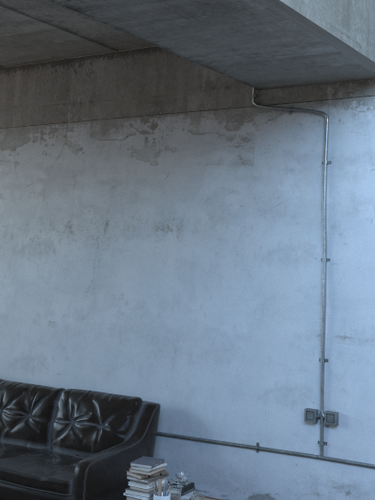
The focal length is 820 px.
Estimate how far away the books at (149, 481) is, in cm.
544.5
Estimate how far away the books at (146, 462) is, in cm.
546.0
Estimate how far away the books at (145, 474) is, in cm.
544.0
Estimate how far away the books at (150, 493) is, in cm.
543.4
